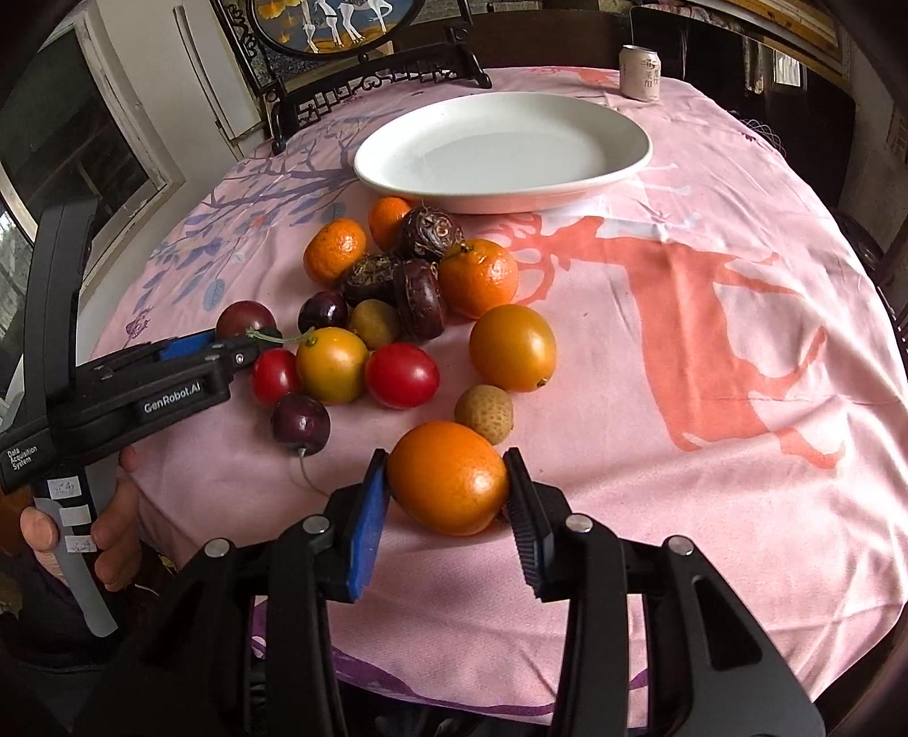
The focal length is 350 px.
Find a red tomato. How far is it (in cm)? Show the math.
Location: (402, 375)
Endpoints: (365, 375), (439, 375)
Span in pixels = 439 − 365 = 74 px
Physical span ≈ 3.2 cm
Depth = focal length × physical span ÷ span in pixels = 350 × 3.2 ÷ 74 = 15.1 cm
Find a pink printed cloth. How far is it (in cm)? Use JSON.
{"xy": [723, 400], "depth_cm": 12.7}
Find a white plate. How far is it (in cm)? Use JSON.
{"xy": [493, 152], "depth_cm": 26.9}
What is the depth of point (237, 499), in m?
0.144
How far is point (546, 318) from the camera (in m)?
0.172
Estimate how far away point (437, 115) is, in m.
0.310
